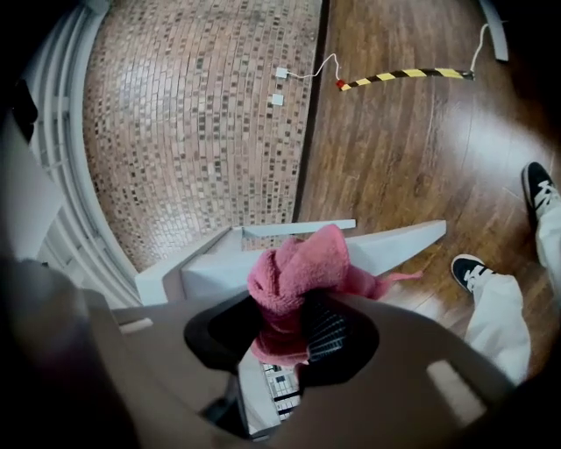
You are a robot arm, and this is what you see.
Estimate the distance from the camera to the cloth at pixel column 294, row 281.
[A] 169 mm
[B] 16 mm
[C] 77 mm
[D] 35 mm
C
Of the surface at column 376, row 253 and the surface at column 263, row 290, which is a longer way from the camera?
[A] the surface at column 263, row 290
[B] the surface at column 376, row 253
B
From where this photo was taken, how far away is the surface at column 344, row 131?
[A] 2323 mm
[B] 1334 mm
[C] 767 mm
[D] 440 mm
C
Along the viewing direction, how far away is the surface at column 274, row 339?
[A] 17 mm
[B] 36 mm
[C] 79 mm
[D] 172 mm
C
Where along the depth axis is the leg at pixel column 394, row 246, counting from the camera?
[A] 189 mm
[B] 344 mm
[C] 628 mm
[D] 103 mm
A
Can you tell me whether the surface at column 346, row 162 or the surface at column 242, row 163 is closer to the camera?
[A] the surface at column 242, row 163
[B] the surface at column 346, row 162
B
